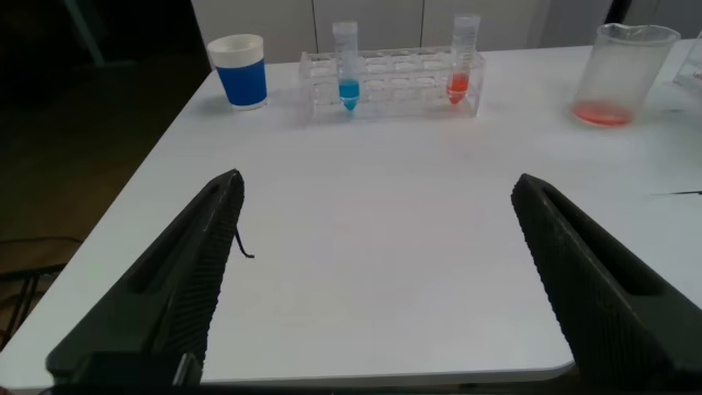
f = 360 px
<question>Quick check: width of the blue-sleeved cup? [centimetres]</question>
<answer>Roughly 6.5 centimeters</answer>
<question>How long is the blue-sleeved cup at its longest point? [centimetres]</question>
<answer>Roughly 10.6 centimeters</answer>
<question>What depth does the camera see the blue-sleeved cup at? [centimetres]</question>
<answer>Roughly 51.9 centimeters</answer>
